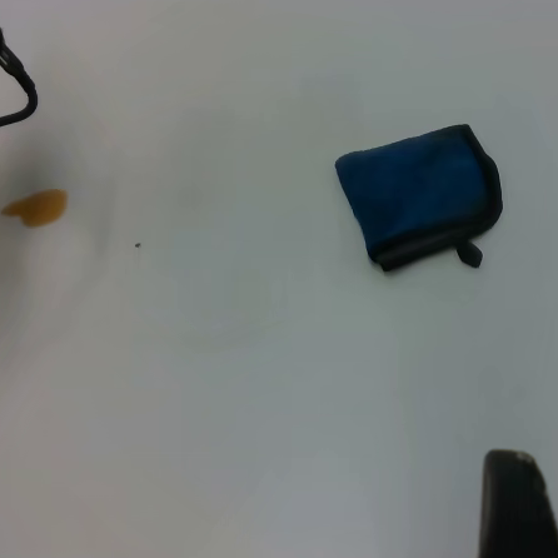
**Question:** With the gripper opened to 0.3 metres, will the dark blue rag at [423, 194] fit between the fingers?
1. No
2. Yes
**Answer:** 2. Yes

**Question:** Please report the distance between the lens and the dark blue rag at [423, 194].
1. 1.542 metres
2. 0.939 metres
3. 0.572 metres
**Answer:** 3. 0.572 metres

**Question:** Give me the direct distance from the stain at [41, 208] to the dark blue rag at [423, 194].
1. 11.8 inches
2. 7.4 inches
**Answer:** 1. 11.8 inches

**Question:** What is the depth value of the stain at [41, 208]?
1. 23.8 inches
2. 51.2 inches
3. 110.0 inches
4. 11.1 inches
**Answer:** 1. 23.8 inches

